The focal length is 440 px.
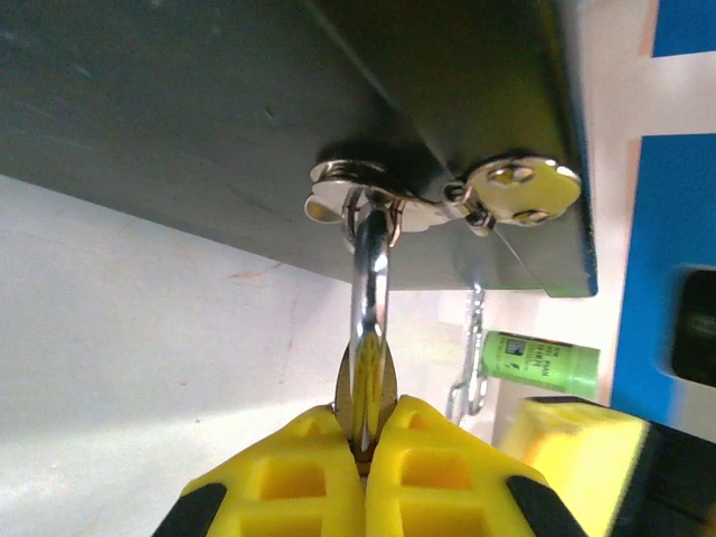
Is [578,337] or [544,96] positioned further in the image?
[578,337]

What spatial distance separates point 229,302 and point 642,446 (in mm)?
152

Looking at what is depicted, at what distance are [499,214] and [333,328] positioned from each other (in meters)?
0.145

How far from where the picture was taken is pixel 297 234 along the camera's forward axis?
4.28 inches

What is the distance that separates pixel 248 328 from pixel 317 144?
0.360ft

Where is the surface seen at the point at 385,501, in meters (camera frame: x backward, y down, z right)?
(-0.058, 0.031, 0.003)

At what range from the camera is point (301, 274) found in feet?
0.596

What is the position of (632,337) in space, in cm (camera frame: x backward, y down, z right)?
(-56.7, 9.3, 35.6)

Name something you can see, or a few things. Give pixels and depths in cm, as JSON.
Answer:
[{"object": "clasp", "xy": [387, 194], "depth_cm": 6.6}]

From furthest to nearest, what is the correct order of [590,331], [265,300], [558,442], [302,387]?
[590,331], [302,387], [265,300], [558,442]

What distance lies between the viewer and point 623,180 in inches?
23.44

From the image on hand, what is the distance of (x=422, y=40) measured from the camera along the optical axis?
0.040 m

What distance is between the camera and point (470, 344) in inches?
16.30

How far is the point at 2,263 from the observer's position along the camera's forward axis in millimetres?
92

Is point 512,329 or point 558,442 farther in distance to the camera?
point 512,329

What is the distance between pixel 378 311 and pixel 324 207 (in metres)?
0.020

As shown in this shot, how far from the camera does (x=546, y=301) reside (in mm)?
620

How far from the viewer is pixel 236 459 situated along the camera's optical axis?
2.75 inches
